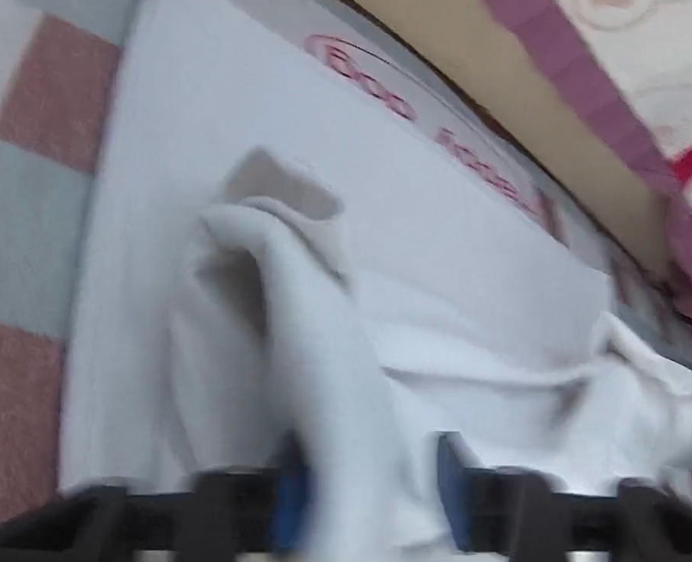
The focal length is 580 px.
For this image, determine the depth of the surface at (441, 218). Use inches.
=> The depth is 13.9in.
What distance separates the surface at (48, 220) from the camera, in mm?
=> 169mm from the camera.
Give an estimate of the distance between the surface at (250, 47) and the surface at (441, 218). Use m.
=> Best guess: 0.155m.
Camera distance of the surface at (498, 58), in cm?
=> Roughly 44.3cm from the viewpoint.
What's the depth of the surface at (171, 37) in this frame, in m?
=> Roughly 0.235m from the viewpoint.
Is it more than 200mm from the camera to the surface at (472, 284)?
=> Yes.
